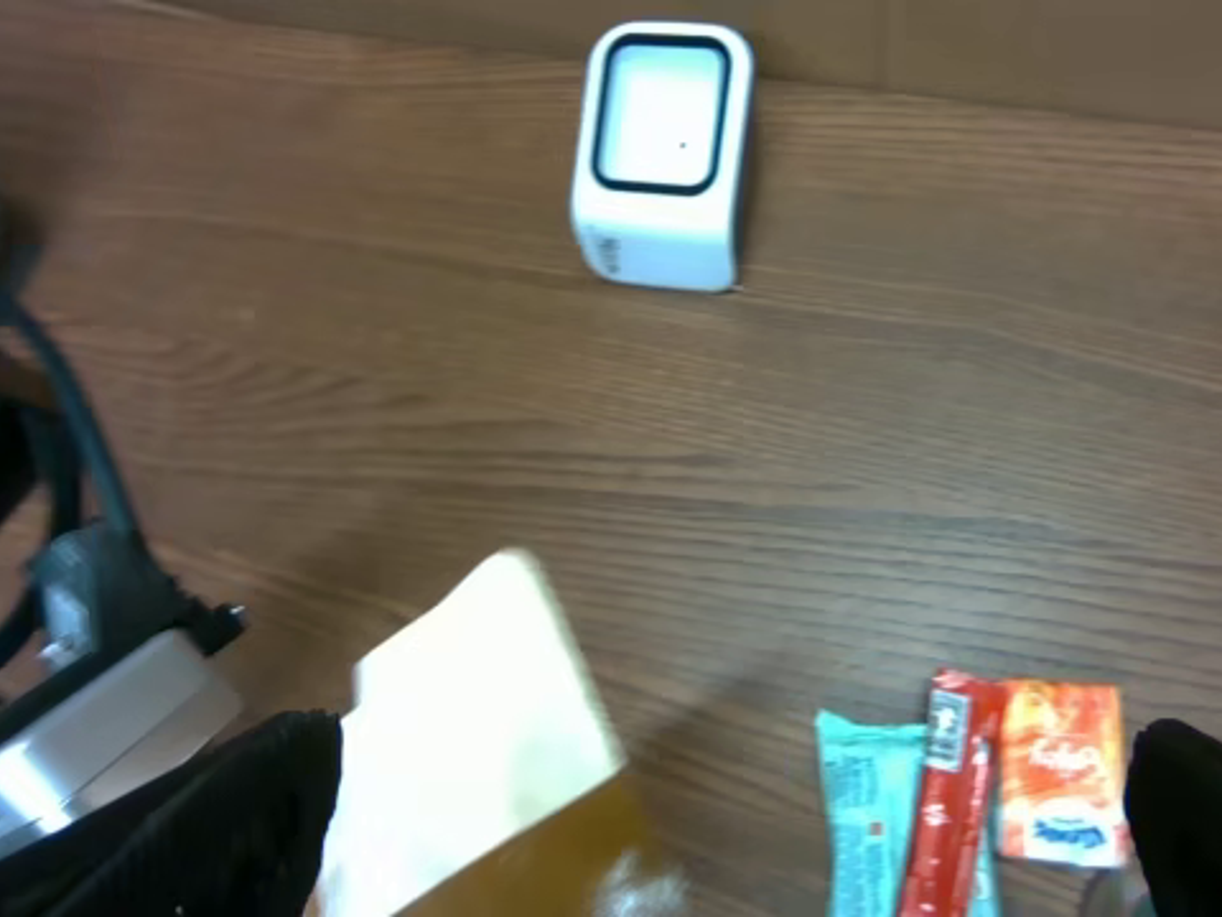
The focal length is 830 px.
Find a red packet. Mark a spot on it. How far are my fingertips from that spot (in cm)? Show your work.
Where the fingertips would meet: at (734, 758), depth: about 9.5 cm
Red packet: at (966, 699), depth: about 36.5 cm
Ahead = object depth - fingertip depth = 36.5 - 9.5 = 27.0 cm
Right of the fingertips: about 10.2 cm
Down from the fingertips: about 7.3 cm
Distance = sqrt(ahead^2 + right^2 + down^2) = sqrt(27.0^2 + 10.2^2 + 7.3^2) = 29.8 cm
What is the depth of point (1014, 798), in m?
0.355
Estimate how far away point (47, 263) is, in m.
0.570
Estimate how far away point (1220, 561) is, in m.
0.398
